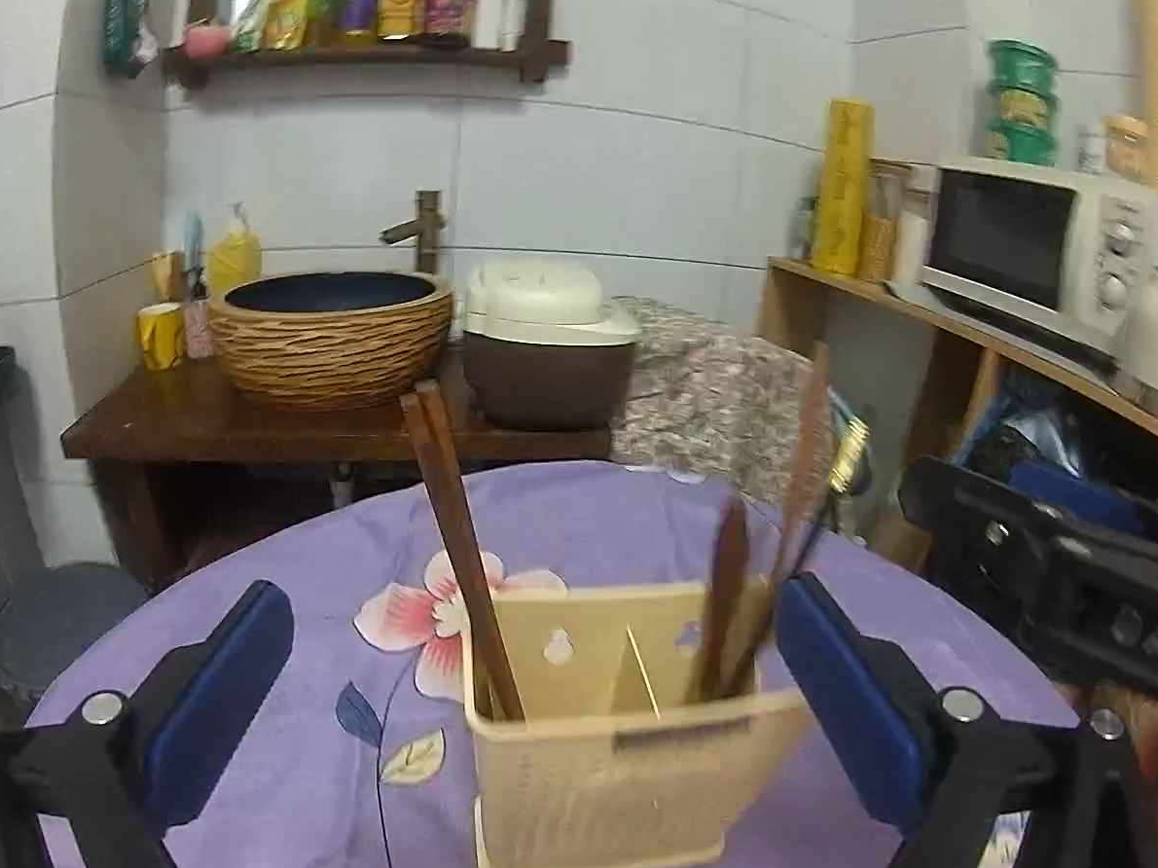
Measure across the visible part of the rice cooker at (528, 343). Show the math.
Real size ≈ 21.6 cm
Opposite edges: (463, 339), (634, 351)
Size in pixels = √((634 − 463)² + (351 − 339)²) = 171 px
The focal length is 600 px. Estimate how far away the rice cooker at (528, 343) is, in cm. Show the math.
Distance = focal length × real size ÷ size in pixels = 600 × 21.6 ÷ 171 = 75.8 cm
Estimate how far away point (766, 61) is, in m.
1.074
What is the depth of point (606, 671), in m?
0.253
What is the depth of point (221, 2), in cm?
84.4
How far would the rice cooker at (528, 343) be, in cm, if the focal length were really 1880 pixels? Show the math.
Distance = focal length × real size ÷ size in pixels = 1880 × 21.6 ÷ 171 = 237.5 cm
